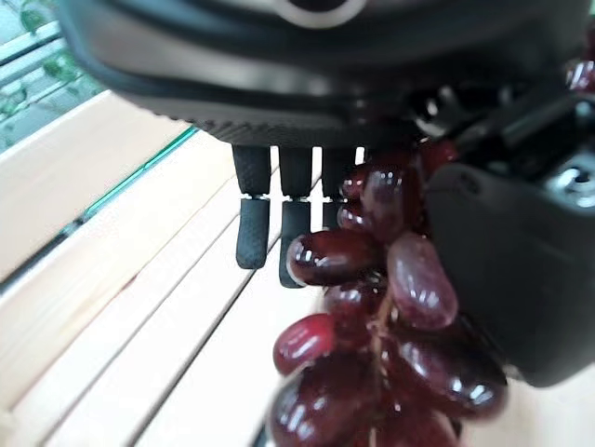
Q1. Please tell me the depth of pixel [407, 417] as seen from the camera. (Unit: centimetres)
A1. 6.7 centimetres.

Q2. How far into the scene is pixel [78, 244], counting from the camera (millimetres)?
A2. 238 millimetres.

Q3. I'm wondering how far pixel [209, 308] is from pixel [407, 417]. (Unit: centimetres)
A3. 19.9 centimetres.

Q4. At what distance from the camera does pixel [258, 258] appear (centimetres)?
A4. 12.8 centimetres.

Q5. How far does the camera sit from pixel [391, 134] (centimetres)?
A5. 7.7 centimetres.

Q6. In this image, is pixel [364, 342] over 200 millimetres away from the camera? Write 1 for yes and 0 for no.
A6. 0

